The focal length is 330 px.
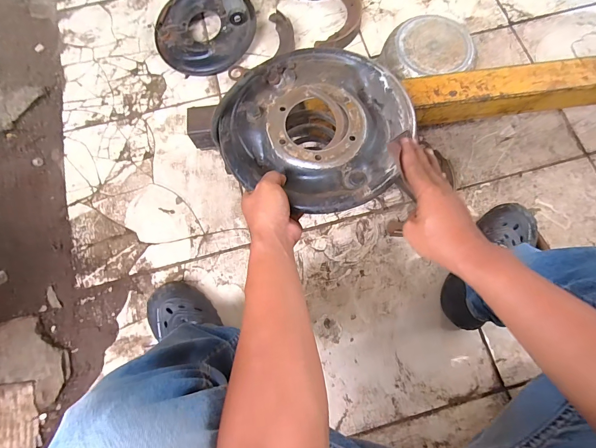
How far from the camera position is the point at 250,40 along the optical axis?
0.833m

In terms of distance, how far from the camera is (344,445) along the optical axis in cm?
32.7

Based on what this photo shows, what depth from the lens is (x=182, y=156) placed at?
791 millimetres

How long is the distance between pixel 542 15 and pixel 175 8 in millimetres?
974

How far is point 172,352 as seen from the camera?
1.331 feet

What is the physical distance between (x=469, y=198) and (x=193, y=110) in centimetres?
63.0

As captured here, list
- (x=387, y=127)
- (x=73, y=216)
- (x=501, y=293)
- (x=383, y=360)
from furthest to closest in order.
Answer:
(x=73, y=216)
(x=383, y=360)
(x=387, y=127)
(x=501, y=293)

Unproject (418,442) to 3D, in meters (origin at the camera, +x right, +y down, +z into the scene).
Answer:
(0.221, 0.399, 0.623)

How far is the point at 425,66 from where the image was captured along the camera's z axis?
68.9 cm

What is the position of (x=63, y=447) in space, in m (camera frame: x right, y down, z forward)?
(-0.155, 0.147, 0.229)

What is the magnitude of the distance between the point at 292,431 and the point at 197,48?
863 millimetres

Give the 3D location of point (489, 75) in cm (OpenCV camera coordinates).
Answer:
(37.5, -29.0, 62.8)

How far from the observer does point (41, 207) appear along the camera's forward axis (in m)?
0.764

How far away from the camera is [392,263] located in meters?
0.713

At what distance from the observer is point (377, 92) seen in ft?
1.597

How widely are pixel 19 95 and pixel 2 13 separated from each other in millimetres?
317

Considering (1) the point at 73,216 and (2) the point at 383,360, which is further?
(1) the point at 73,216

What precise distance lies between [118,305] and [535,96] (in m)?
0.946

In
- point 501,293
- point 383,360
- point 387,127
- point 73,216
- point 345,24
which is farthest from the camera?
point 345,24

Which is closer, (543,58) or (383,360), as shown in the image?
(383,360)

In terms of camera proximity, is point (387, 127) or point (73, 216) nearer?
point (387, 127)

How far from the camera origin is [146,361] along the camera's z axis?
366mm

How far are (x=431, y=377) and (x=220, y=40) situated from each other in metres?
0.917
